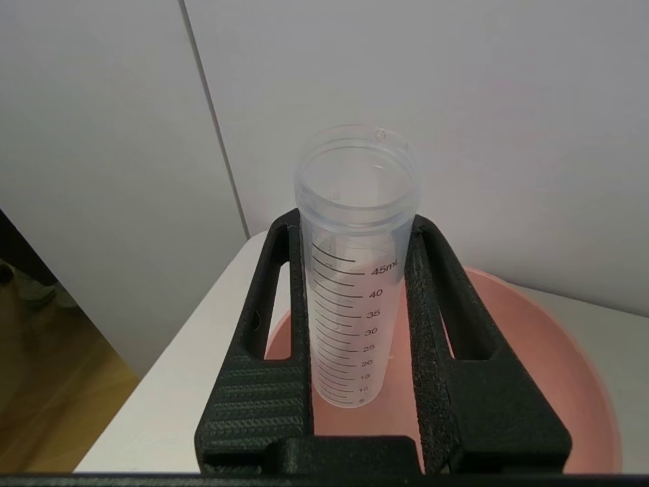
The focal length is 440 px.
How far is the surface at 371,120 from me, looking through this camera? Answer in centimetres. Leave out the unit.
27.2
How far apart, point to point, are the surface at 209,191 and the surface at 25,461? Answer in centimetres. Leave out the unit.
112.6
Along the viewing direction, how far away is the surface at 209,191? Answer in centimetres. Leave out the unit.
38.2
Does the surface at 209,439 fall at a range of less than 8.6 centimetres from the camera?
Yep.
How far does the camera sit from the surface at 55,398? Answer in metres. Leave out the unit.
1.198
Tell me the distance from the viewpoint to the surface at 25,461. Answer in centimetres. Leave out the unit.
107.8
